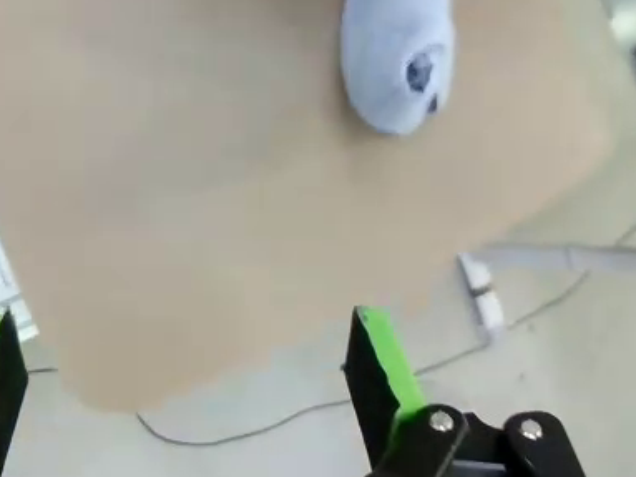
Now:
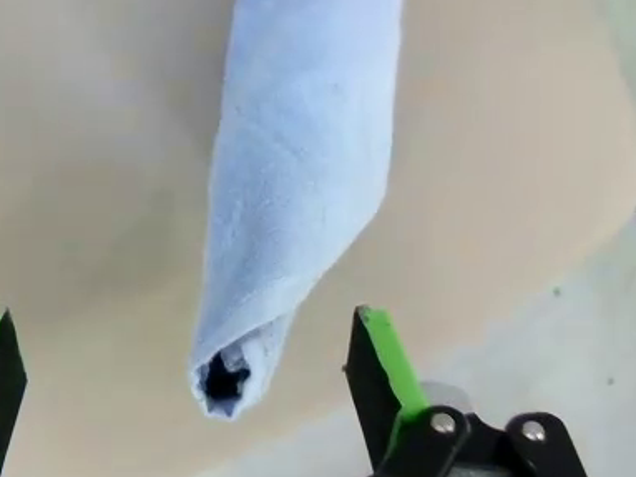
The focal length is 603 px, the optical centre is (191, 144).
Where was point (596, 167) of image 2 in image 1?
[571, 122]
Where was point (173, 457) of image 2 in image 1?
[282, 326]
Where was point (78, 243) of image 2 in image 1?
[231, 128]
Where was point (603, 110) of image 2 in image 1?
[571, 85]
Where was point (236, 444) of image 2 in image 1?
[333, 315]
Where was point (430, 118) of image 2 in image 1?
[463, 72]
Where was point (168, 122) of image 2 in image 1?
[301, 50]
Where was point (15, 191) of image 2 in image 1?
[188, 85]
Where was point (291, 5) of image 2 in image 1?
out of view
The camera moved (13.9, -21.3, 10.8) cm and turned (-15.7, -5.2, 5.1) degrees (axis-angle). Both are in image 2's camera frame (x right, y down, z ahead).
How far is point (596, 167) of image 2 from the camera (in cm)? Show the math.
Same point in image 1: (571, 122)
Lens distortion: too large to triangulate
Depth ≈ 35.7 cm
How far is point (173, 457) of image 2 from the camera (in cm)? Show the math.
Same point in image 1: (282, 326)
Lens distortion: too large to triangulate
Depth ≈ 38.5 cm
